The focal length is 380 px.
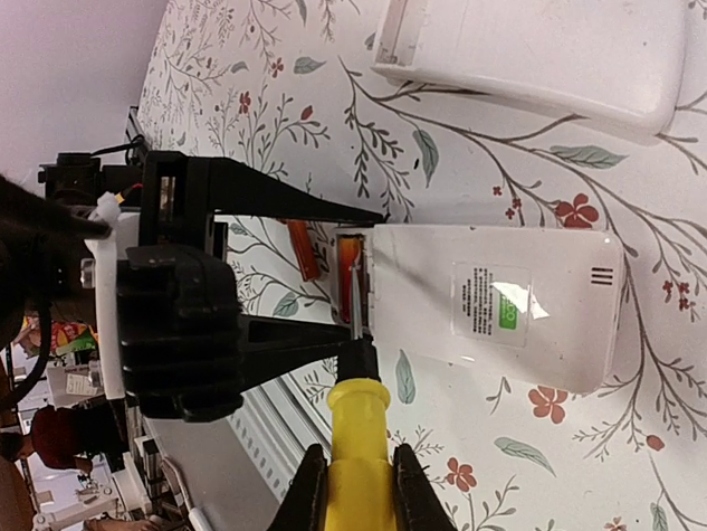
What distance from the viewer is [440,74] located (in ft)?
0.447

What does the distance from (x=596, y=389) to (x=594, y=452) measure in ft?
0.117

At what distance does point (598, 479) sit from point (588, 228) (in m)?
0.101

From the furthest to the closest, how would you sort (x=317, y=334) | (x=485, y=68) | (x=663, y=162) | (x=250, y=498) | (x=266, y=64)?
(x=250, y=498) → (x=266, y=64) → (x=317, y=334) → (x=485, y=68) → (x=663, y=162)

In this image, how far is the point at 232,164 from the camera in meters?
0.137

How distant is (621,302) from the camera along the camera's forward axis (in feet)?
0.365

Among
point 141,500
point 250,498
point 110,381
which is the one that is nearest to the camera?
point 110,381

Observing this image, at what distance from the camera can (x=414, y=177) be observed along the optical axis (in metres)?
0.170

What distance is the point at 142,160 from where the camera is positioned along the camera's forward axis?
45.2 cm

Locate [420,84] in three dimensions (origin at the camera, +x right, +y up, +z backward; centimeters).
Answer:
(3.1, 8.4, -16.2)

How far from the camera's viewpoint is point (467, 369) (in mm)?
159

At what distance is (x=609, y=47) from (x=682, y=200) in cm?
5.6

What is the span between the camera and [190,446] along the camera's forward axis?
0.437 m

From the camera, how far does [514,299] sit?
0.405 ft

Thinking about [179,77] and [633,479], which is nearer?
[633,479]

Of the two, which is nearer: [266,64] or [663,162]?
[663,162]

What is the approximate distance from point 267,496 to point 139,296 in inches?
12.27

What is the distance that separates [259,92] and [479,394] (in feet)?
0.794

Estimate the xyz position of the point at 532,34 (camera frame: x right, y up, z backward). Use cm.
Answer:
(6.2, 8.1, -10.6)

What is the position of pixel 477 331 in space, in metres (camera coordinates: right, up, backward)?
(0.046, -0.025, -0.136)

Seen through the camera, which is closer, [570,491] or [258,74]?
[570,491]

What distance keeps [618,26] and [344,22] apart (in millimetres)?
153

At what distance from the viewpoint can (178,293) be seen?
2.58 inches
